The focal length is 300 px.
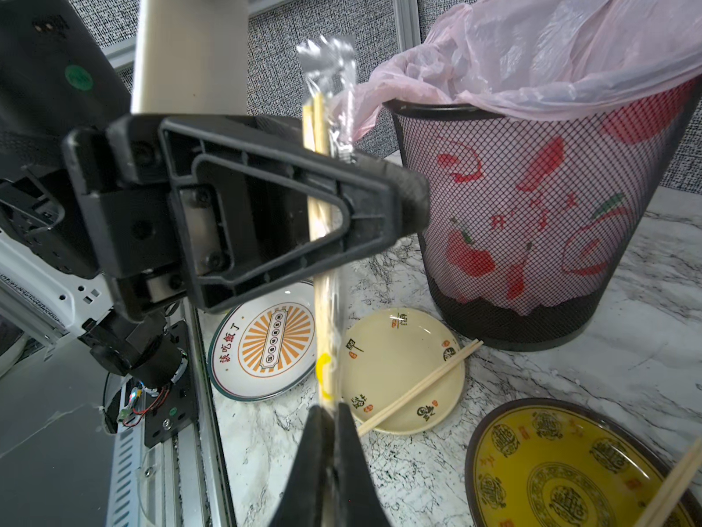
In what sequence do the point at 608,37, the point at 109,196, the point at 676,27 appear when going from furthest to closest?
the point at 608,37, the point at 676,27, the point at 109,196

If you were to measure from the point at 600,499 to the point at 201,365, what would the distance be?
1.595 feet

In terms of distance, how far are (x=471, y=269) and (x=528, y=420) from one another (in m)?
0.14

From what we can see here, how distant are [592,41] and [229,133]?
345 millimetres

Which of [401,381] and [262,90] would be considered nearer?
[401,381]

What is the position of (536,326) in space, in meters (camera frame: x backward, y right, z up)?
(-0.331, 0.196, -0.062)

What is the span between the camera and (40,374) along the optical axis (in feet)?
1.78

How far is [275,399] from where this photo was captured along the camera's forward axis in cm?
38.7

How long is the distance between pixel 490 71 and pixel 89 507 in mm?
651

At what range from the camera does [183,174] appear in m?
0.10

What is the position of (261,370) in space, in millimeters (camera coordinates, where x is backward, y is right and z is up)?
(-417, -129, -142)

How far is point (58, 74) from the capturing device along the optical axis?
0.397 feet

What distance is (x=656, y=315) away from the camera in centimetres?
35.0

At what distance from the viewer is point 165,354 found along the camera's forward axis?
16.68 inches

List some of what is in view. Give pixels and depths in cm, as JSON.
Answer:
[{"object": "striped plate", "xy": [266, 347], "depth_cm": 44.6}, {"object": "yellow bowl", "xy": [558, 479], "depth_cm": 26.7}, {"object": "cream plate", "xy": [403, 366], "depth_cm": 37.7}]

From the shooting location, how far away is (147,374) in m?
0.41

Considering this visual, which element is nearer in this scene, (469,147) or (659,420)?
(469,147)

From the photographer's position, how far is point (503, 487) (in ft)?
0.89
